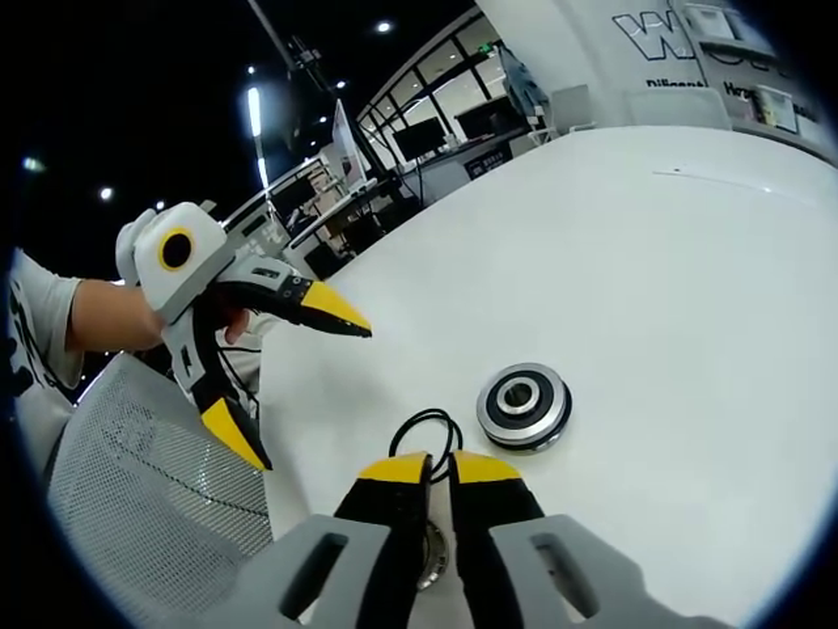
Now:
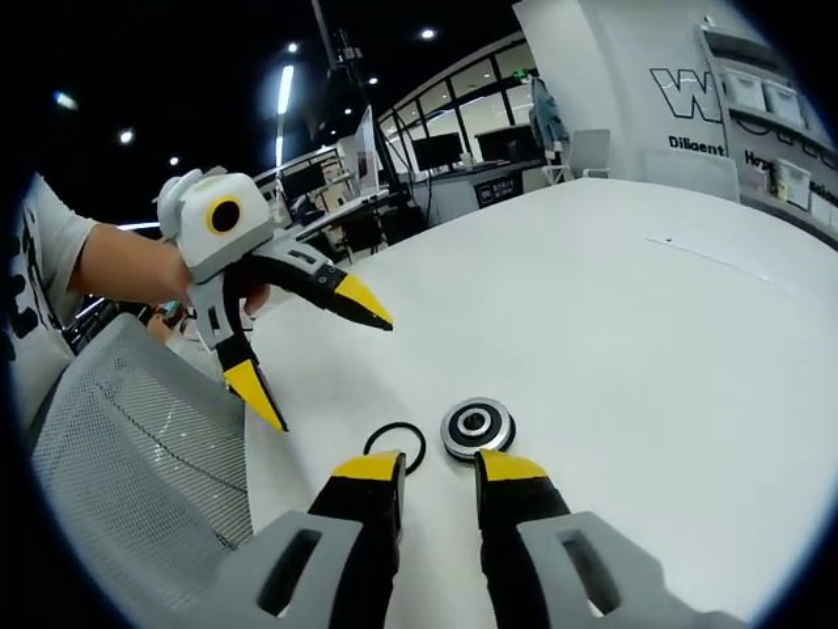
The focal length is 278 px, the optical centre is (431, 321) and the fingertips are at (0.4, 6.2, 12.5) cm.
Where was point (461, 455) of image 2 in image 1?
[504, 441]
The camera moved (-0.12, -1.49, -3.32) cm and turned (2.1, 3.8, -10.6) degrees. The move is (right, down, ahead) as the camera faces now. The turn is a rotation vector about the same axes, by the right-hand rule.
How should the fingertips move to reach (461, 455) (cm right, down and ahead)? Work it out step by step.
Match in image 1: (504, 441)
Lens distortion: small
Without the rotation = (504, 441) rotated by (-2.1, -3.8, 10.6) degrees = (462, 461)
Disparity in y = 461 - 455 = 6 px, too small to triangulate
Estimated depth ≈ 14.0 cm
Right of the camera ≈ 1.6 cm
Down from the camera ≈ 7.4 cm
Offset = (right, down, depth) - fingertips = (1.6, 7.4, 14.0) - (0.4, 6.2, 12.5) = (1.2, 1.2, 1.5) cm
Would the fingertips close on that exact spot? maybe
